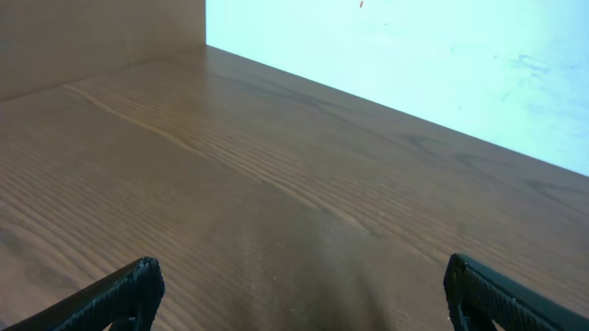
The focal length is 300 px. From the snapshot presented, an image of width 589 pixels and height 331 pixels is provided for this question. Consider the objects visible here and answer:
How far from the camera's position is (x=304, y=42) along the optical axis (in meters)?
0.619

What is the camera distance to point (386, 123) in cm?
54.3

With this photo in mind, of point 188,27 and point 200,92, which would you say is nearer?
point 200,92

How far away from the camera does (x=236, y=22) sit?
668 mm

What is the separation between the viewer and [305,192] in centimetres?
36.5

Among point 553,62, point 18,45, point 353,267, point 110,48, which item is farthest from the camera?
point 110,48

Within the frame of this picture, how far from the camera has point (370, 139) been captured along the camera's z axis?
491 mm

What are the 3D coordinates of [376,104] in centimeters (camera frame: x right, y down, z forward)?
(16.2, -12.6, 60.7)

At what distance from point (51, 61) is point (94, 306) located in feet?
1.774

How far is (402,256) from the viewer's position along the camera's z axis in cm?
31.1

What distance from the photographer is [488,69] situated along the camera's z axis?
49.9cm

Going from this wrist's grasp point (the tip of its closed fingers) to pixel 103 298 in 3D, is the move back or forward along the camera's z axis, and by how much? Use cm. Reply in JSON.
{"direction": "back", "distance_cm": 2.3}

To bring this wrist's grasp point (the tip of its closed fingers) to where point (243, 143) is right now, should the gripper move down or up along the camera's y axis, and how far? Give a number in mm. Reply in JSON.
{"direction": "up", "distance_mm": 65}

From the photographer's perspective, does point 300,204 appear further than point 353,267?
Yes

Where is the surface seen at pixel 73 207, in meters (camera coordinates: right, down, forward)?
(-0.221, 0.041, 0.292)

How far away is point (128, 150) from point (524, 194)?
554 millimetres

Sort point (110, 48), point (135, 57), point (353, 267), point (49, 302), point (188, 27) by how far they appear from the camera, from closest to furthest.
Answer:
point (49, 302) < point (353, 267) < point (110, 48) < point (135, 57) < point (188, 27)

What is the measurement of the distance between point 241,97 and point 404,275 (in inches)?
15.49

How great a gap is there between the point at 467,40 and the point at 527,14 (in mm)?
82

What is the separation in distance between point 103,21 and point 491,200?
0.670 metres

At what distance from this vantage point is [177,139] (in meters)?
0.408

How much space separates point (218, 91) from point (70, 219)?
1.075 feet

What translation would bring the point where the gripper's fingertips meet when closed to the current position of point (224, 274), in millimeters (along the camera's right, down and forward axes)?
(-63, 62, 168)

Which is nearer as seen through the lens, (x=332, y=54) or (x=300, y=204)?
(x=300, y=204)

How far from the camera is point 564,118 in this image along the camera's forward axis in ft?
1.592

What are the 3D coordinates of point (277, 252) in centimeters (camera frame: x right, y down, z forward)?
(-1.9, 8.4, 29.1)

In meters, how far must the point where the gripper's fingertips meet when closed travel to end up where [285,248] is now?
0.206
